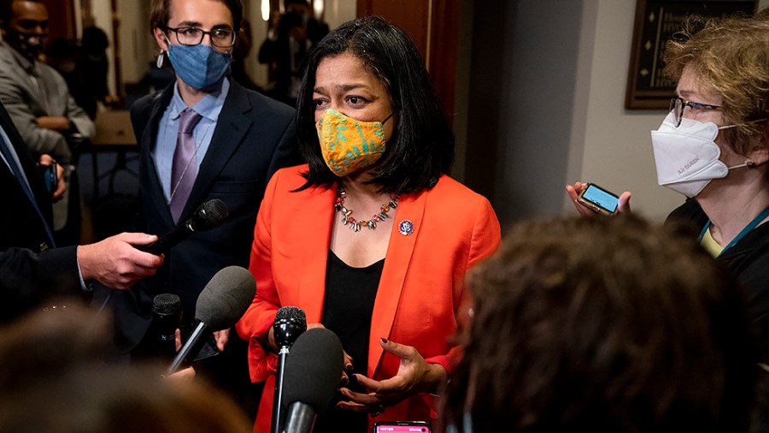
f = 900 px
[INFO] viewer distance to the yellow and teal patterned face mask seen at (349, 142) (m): 1.5
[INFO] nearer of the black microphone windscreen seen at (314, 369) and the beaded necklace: black microphone windscreen
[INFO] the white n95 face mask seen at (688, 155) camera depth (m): 1.4
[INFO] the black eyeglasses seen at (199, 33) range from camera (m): 1.9
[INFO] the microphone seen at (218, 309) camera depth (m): 1.2
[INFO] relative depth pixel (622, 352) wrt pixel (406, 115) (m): -0.7
